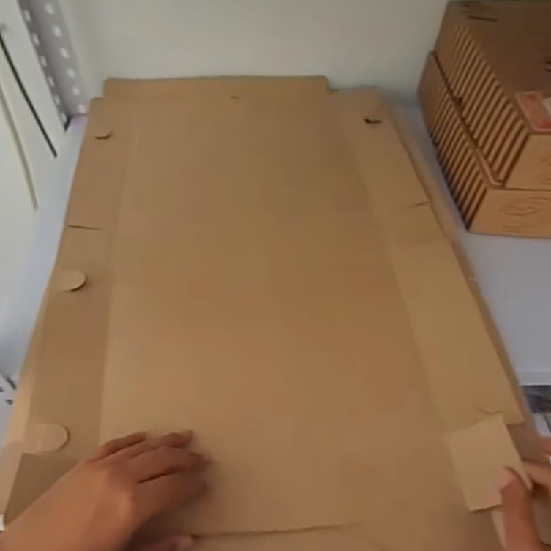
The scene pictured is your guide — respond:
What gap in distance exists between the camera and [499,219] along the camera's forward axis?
19.88 inches

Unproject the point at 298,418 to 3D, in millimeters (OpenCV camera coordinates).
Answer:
(20, 129, 421)

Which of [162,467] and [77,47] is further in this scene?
[77,47]

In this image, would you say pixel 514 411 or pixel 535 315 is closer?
pixel 514 411

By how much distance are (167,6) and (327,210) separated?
347mm

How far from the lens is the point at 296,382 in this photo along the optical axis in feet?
1.408

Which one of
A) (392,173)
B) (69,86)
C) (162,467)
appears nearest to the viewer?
(162,467)

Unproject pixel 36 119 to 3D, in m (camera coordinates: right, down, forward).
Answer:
(-0.331, -0.211, 0.657)

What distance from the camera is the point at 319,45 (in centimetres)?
68.1

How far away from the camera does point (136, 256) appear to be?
1.575 ft

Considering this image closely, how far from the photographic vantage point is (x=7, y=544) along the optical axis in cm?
25.0

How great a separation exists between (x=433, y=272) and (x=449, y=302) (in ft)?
0.120

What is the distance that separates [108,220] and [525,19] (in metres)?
0.498

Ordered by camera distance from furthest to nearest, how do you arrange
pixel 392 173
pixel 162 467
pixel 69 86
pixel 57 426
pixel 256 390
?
pixel 69 86
pixel 392 173
pixel 256 390
pixel 57 426
pixel 162 467

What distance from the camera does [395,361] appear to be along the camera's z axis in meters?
0.418

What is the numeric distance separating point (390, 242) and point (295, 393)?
178mm

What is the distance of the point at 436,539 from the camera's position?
0.355 meters

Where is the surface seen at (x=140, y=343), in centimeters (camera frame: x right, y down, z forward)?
(-12.1, 6.2, 41.9)

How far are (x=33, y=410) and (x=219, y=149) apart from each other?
1.218ft

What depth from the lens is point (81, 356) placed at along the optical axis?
1.295ft

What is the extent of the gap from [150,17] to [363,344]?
0.496 meters

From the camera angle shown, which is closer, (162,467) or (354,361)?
(162,467)

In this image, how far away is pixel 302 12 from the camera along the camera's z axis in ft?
2.167
